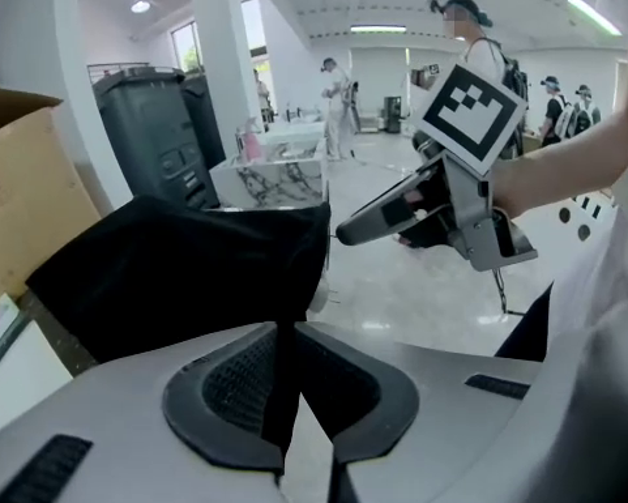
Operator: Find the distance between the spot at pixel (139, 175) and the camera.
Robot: Depth: 0.65 meters.
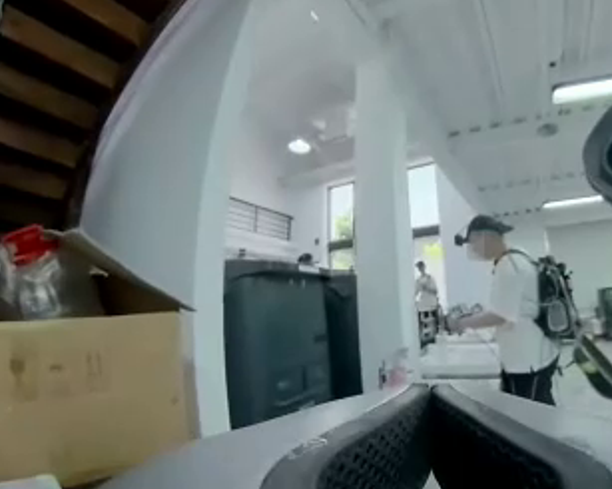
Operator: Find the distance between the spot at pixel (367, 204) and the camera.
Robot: Depth: 1.55 meters.
